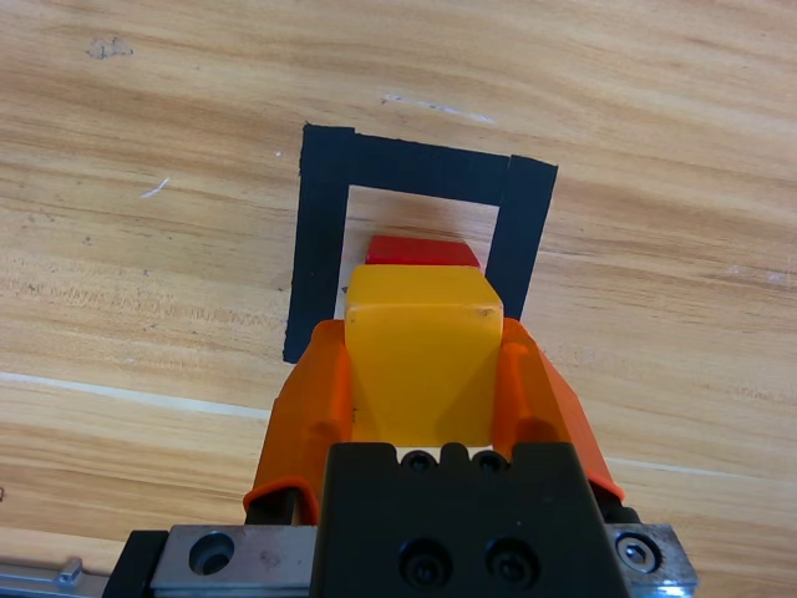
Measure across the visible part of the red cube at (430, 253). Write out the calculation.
True size ~ 4.2 cm
Edge pixels: (367, 249), (476, 257)
Size in the image = sqrt((476 - 367)**2 + (257 - 249)**2) = 109 px
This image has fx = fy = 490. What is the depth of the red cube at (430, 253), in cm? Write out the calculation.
Distance = focal length * true size / size in the image = 490 * 4.2 / 109 = 18.9 cm
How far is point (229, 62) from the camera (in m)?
0.185
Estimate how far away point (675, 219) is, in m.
0.203
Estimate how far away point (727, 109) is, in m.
0.189
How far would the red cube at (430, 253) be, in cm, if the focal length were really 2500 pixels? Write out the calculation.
Distance = focal length * true size / size in the image = 2500 * 4.2 / 109 = 96.3 cm
